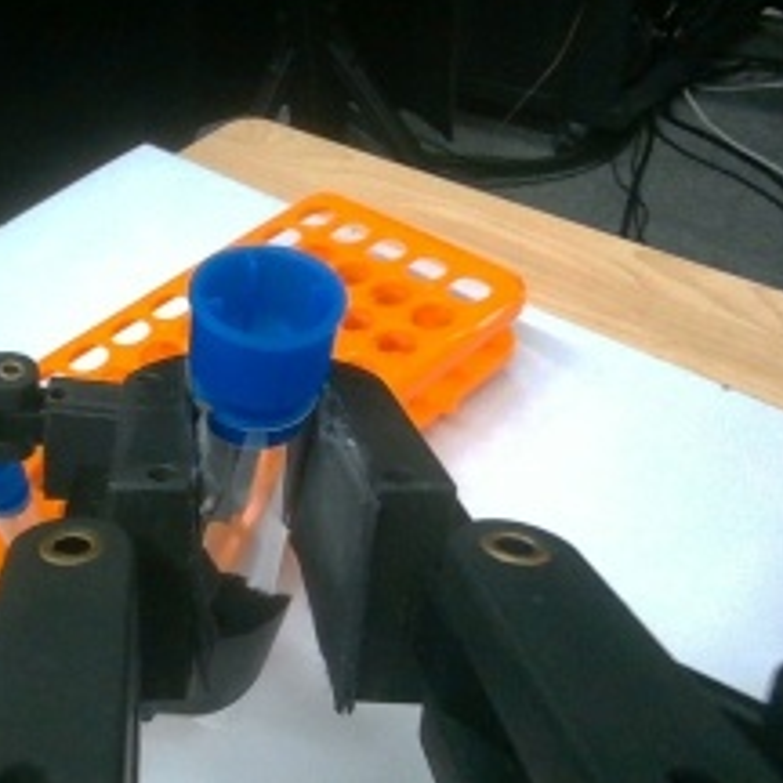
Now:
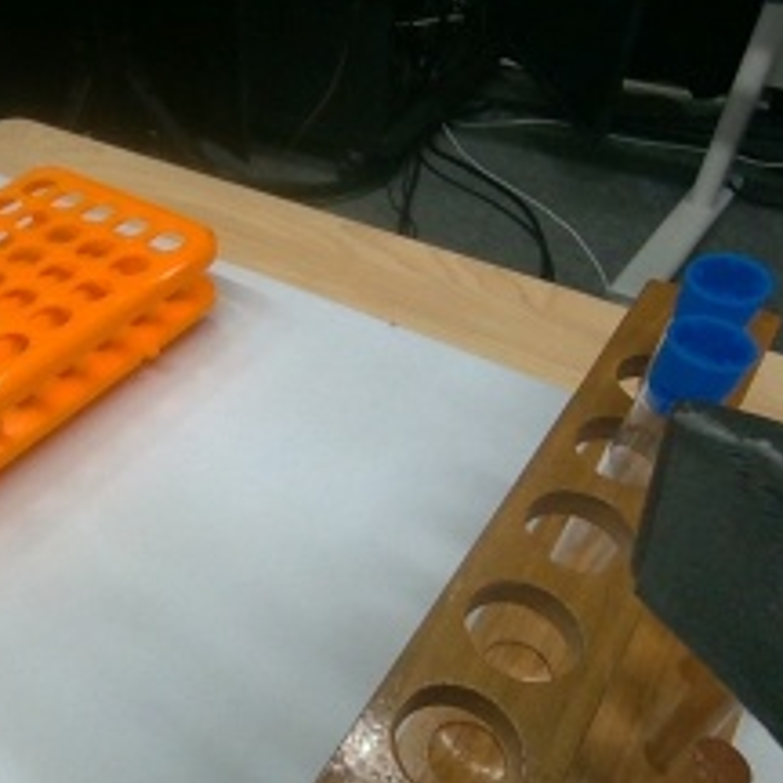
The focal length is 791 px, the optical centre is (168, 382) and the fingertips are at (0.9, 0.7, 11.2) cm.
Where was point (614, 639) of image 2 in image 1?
out of view
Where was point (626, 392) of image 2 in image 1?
out of view
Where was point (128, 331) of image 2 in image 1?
[434, 387]
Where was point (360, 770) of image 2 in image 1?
out of view
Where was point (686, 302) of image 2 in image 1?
out of view
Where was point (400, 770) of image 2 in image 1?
out of view
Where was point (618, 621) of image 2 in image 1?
out of view
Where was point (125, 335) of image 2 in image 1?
[429, 390]
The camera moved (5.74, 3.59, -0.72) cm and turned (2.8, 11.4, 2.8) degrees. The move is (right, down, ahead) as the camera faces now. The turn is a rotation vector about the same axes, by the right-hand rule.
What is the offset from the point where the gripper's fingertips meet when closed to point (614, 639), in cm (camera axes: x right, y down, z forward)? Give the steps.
Match in image 1: out of view, so can't triangulate
Depth by eye: about 15.8 cm
Right of the camera = (x - centre x) * depth / focal length = (614 - 168) * 15.8 / 791 = 8.9 cm
Down from the camera = (y - centre y) * depth / focal length = (639 - 382) * 15.8 / 791 = 5.1 cm
From the fingertips = (right, down, depth) - fingertips = (8.9, 5.1, 15.8) - (0.9, 0.7, 11.2) = (8.0, 4.4, 4.6) cm
Is that point where the fingertips would close? no
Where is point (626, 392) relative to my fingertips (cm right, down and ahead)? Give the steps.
Match in image 1: out of view, so can't triangulate
Depth by eye: about 20.5 cm
Right of the camera = (x - centre x) * depth / focal length = (626 - 168) * 20.5 / 791 = 11.9 cm
Down from the camera = (y - centre y) * depth / focal length = (392 - 382) * 20.5 / 791 = 0.3 cm
From the fingertips = (right, down, depth) - fingertips = (11.9, 0.3, 20.5) - (0.9, 0.7, 11.2) = (11.0, -0.4, 9.3) cm
Is that point where the fingertips would close? no
